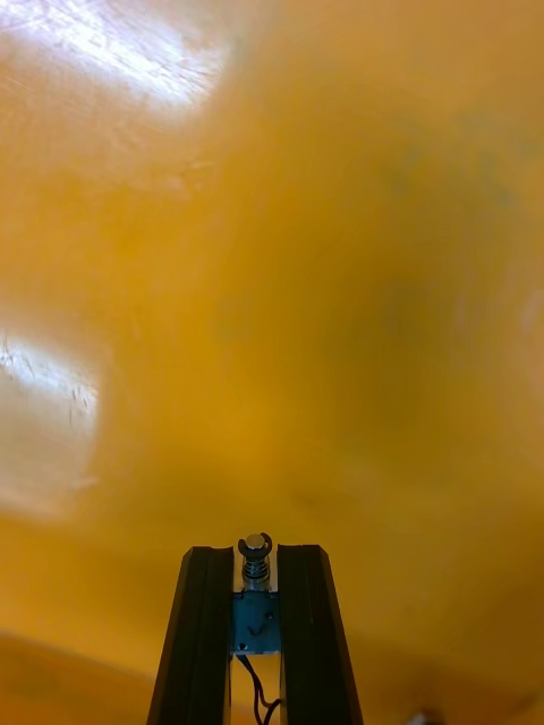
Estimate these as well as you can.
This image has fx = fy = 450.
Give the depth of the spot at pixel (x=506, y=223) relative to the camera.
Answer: It's 9.0 centimetres away.
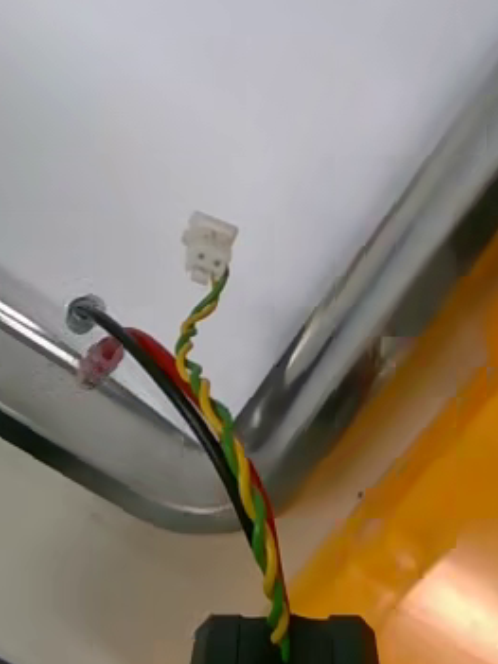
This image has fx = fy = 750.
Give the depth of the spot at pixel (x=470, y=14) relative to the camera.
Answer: It's 17.8 centimetres away.
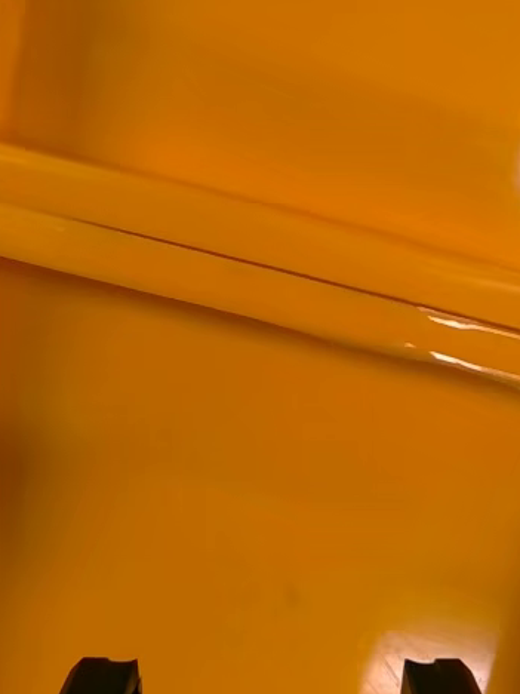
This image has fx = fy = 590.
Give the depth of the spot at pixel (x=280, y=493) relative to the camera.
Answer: It's 25.5 centimetres away.
